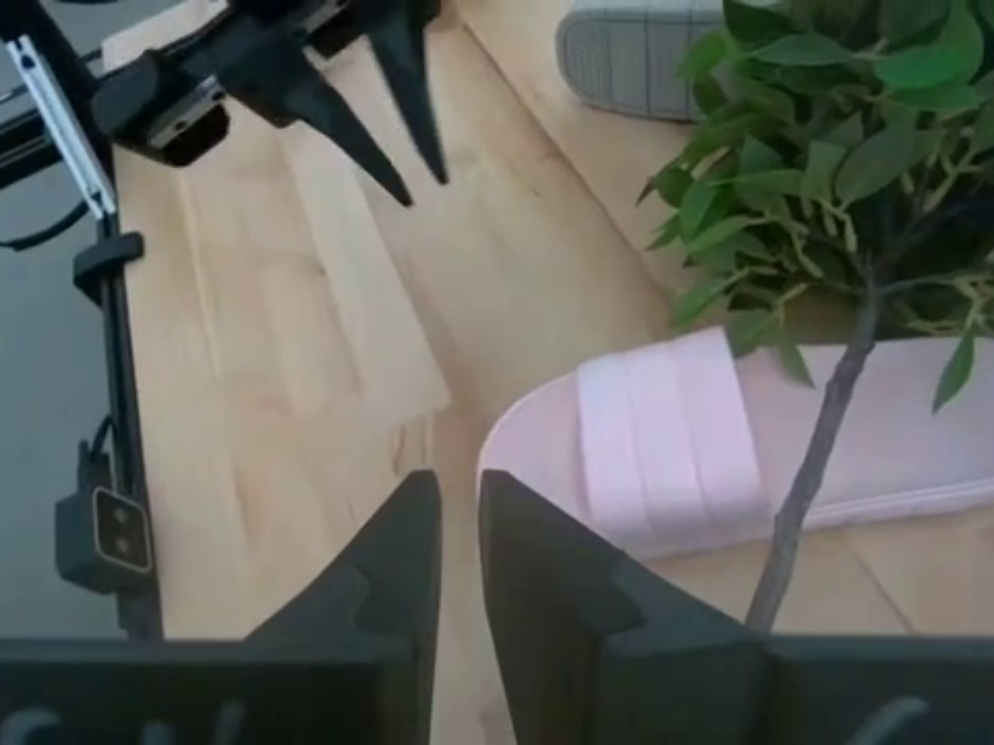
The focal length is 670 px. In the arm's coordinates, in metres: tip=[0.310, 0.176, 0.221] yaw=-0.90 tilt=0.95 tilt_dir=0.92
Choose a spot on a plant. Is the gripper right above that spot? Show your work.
Plant: at (866, 183)
Spot straight below the gripper: (591, 677)
Gap right in the picture ≈ 0.134 m
Gap up in the picture ≈ 0.156 m
Picture right, in the arm's axes = (cos(yaw), sin(yaw)) = (cos(-0.90), sin(-0.90)) = (0.622, -0.783)
Picture up, in the arm's axes = (-sin(yaw), cos(yaw)) = (0.783, 0.622)
Move = gap right × picture right + gap up × picture up = 0.134 × (0.622, -0.783) + 0.156 × (0.783, 0.622) = (0.205, -0.008) m
New position = tip + move = (0.310, 0.176) + (0.205, -0.008) = (0.515, 0.168) m
Distance to move = √(0.205² + (-0.008)²) = 0.205 m
Lined up (within 0.02 m)? 0.205 ≥ 0.02, so no
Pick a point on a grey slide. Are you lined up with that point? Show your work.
Grey slide: at (622, 38)
Spot straight below the gripper: (591, 677)
Gap right in the picture ≈ 0.074 m
Gap up in the picture ≈ 0.355 m
Picture right, in the arm's axes = (cos(yaw), sin(yaw)) = (cos(-0.90), sin(-0.90)) = (0.622, -0.783)
Picture up, in the arm's axes = (-sin(yaw), cos(yaw)) = (0.783, 0.622)
Move = gap right × picture right + gap up × picture up = 0.074 × (0.622, -0.783) + 0.355 × (0.783, 0.622) = (0.324, 0.163) m
New position = tip + move = (0.310, 0.176) + (0.324, 0.163) = (0.634, 0.339) m
Distance to move = √(0.324² + 0.163²) = 0.363 m
Lined up (within 0.02 m)? 0.363 ≥ 0.02, so no
